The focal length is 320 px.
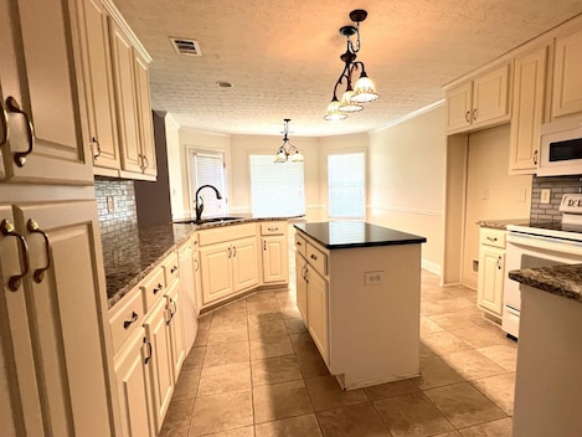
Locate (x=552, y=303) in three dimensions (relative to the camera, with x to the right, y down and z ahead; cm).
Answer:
(76, 25, 81)

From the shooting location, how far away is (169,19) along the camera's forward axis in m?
2.29

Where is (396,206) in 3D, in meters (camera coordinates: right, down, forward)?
(1.86, -0.19, 5.31)

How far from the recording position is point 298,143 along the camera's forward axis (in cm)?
663

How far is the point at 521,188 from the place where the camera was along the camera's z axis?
3.01m

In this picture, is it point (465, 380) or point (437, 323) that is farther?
point (437, 323)

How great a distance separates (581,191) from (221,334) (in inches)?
129

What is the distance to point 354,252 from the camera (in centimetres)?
192

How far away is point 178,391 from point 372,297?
1.39 meters

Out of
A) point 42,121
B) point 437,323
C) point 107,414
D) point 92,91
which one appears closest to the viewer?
point 42,121

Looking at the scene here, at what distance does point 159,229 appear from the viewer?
317 cm

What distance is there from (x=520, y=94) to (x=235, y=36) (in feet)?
7.85

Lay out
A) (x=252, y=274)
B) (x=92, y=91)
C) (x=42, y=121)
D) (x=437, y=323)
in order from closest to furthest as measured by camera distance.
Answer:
(x=42, y=121) → (x=92, y=91) → (x=437, y=323) → (x=252, y=274)

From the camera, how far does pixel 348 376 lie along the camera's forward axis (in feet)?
6.48

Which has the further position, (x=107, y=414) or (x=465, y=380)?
(x=465, y=380)

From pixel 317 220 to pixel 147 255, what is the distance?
5050 millimetres

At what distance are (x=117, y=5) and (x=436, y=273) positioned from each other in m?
4.39

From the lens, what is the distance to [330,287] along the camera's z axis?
1.93m

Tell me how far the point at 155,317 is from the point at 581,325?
1735 millimetres

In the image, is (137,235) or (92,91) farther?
(137,235)

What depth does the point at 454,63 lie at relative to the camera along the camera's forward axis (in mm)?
2848

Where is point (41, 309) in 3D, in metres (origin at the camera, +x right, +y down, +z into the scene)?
(-0.51, 0.20, 0.73)

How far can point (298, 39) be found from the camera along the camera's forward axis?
8.12 ft
